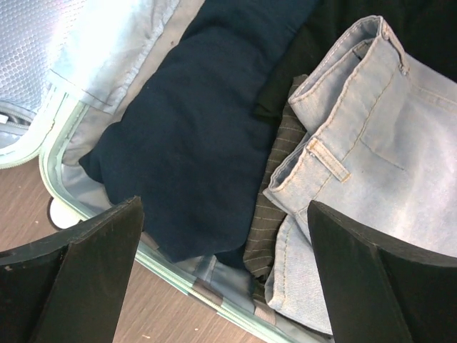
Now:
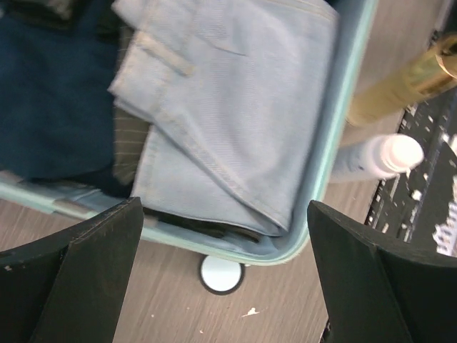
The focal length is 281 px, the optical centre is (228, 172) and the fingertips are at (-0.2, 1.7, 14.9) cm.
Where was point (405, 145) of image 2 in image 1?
out of view
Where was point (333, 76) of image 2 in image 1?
out of view
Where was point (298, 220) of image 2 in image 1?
out of view
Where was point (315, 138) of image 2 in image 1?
out of view
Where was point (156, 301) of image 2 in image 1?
out of view
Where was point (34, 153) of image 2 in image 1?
[183, 233]
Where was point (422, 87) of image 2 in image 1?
out of view
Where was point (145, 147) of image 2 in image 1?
[279, 238]
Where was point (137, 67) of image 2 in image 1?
[301, 173]
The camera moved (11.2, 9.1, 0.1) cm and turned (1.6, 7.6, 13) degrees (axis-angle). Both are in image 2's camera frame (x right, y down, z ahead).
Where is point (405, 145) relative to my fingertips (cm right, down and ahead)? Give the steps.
Same point in image 1: out of view, so can't triangulate
Estimated depth ≈ 23.6 cm
Right of the camera = (x − centre x) × depth / focal length = (405 − 228) × 23.6 / 281 = 14.9 cm
Down from the camera = (y − centre y) × depth / focal length = (145 − 172) × 23.6 / 281 = -2.3 cm
From the fingertips = (right, down, depth) − fingertips = (14.9, -2.3, 23.6) − (-0.2, 1.7, 14.9) = (15.1, -4.0, 8.7) cm
If I closed now, would that point be between the fingertips? no
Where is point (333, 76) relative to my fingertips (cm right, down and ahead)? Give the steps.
Same point in image 1: out of view, so can't triangulate
Estimated depth ≈ 30.3 cm
Right of the camera ≈ 11.4 cm
Down from the camera ≈ -10.5 cm
From the fingertips = (right, down, depth) − fingertips = (11.4, -10.5, 30.3) − (-0.2, 1.7, 14.9) = (11.6, -12.2, 15.4) cm
If I closed now, would that point be between the fingertips? no
